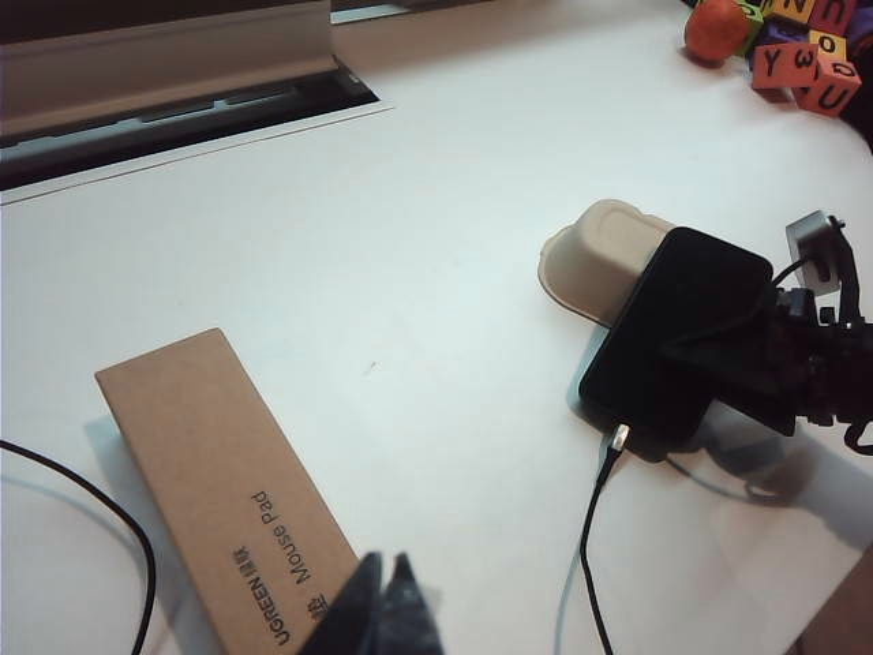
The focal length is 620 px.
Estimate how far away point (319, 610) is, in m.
0.27
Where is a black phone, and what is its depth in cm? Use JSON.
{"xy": [674, 335], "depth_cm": 44.4}
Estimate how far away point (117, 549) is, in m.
0.33
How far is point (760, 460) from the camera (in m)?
0.45
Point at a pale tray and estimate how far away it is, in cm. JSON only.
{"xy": [594, 254], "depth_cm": 47.7}
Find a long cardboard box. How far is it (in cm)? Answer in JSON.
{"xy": [218, 463], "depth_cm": 30.0}
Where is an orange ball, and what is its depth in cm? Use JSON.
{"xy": [715, 30], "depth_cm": 79.0}
